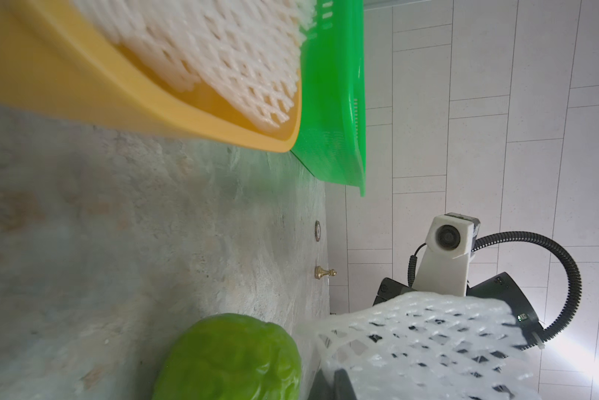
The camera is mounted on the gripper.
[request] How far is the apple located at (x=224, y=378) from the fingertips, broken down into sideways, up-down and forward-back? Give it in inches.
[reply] 1.8 in to the left, then 0.5 in down, then 0.3 in forward.
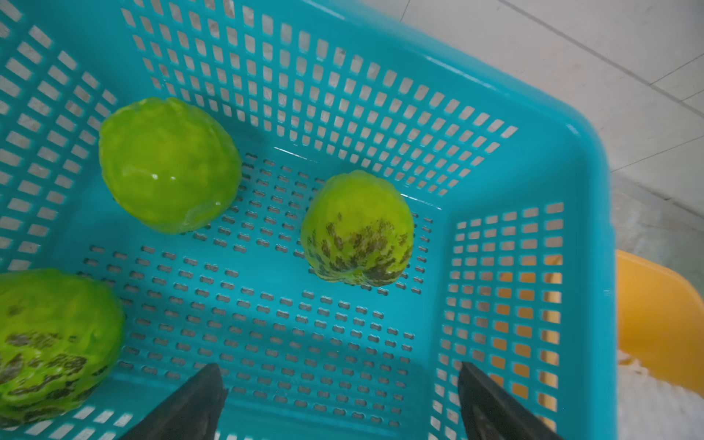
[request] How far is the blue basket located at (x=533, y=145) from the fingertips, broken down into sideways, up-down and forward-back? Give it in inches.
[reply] 4.9 in to the right, then 2.5 in up, then 4.1 in forward.
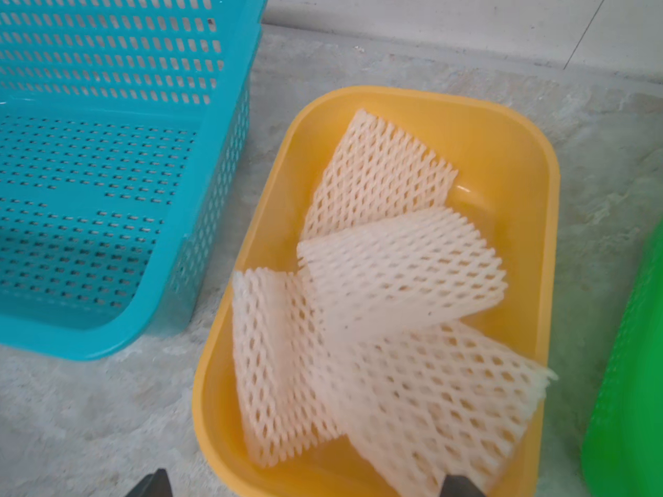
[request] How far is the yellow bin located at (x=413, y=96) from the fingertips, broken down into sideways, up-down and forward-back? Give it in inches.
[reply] 2.8 in to the right, then 3.6 in up, then 7.9 in forward.
